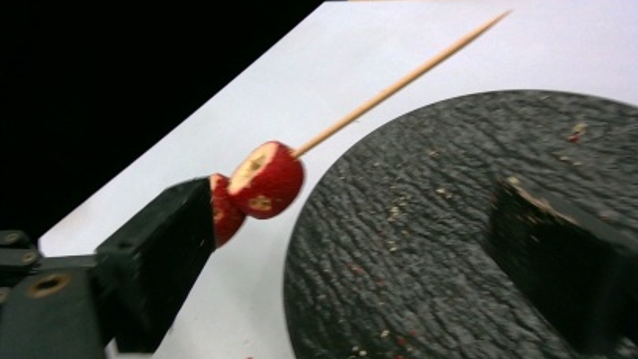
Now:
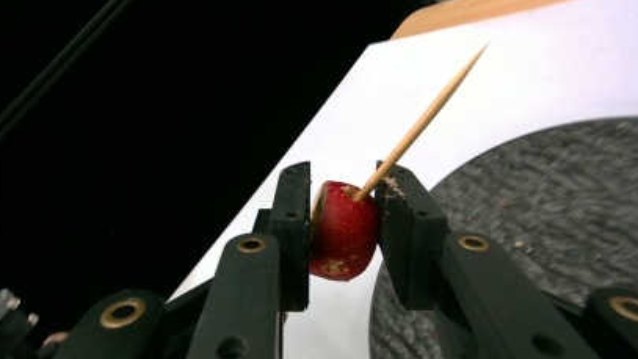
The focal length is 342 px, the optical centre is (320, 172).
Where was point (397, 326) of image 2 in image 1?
[314, 256]
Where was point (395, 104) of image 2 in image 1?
[343, 60]
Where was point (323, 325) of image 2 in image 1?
[236, 257]
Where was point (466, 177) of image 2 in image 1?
[402, 129]
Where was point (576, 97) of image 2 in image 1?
[507, 77]
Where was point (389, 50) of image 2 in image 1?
[345, 9]
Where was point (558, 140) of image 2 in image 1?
[489, 106]
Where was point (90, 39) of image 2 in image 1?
out of view
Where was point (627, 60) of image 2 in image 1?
[552, 53]
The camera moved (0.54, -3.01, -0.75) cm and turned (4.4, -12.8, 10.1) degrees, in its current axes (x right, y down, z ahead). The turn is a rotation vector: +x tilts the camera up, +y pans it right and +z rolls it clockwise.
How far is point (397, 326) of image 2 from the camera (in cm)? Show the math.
Match in image 1: (314, 256)
Lens distortion: small
Without the rotation = (314, 256) rotated by (-4.4, 12.8, -10.1) degrees = (410, 280)
Parallax in y = 280 - 326 = -46 px
Pixels from centre = 280 - 172 = 108 px
Depth = (focal length · move down - pixels from centre · move ahead) / parallax = (342 · (-3.01) - 108 · (-0.75)) / (-46) = (-1029.42 - (-81)) / (-46) = -948.42 / (-46) = 20.6 cm
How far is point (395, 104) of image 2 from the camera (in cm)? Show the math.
Match in image 1: (343, 60)
Lens distortion: small
Without the rotation = (343, 60) rotated by (-4.4, 12.8, -10.1) degrees = (402, 76)
Parallax in y = 76 - 104 = -28 px
Pixels from centre = 76 - 172 = -96 px
Depth = (focal length · move down - pixels from centre · move ahead) / parallax = (342 · (-3.01) - (-96) · (-0.75)) / (-28) = (-1029.42 - 72) / (-28) = -1101.42 / (-28) = 39.3 cm
